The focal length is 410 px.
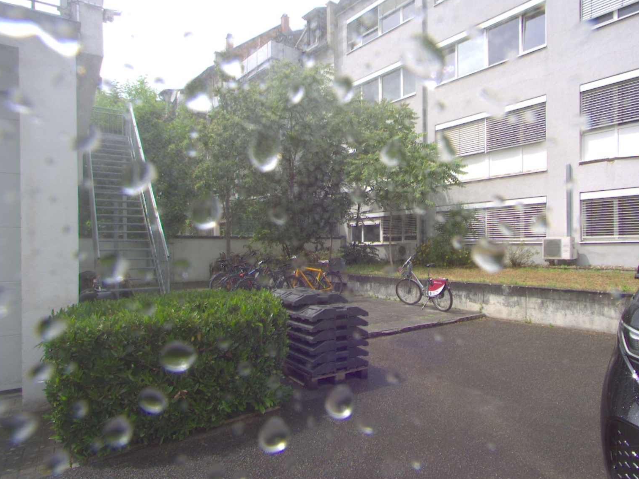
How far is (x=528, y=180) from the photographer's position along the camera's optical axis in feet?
43.0

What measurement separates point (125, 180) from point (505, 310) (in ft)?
36.8

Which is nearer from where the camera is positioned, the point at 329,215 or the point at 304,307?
the point at 304,307

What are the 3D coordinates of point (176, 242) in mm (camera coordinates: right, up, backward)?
(-5489, -110, -16321)

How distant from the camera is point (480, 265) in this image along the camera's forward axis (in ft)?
44.6

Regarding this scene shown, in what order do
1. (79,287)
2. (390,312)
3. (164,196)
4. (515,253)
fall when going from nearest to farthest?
(79,287) → (390,312) → (515,253) → (164,196)

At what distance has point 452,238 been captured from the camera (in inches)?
532

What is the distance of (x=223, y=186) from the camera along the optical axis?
11.7 metres

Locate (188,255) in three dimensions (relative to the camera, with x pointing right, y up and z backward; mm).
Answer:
(-5106, -587, -16519)

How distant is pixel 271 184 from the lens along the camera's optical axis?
40.5 feet

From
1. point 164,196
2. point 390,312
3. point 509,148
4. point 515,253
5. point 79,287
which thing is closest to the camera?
point 79,287

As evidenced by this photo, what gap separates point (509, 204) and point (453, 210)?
2251mm

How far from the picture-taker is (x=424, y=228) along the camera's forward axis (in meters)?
16.3

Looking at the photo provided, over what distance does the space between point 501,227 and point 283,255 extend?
883 cm

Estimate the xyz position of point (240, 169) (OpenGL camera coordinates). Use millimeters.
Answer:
(-2400, 2059, -12840)

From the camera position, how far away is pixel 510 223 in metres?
15.3

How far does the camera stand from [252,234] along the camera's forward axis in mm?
14787

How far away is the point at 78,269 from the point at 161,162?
12.0m

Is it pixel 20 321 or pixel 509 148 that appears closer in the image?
pixel 20 321

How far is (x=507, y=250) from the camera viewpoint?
1368 cm

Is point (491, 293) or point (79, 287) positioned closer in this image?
point (79, 287)

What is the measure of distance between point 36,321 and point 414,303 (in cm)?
723

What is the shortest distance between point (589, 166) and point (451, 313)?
274 inches
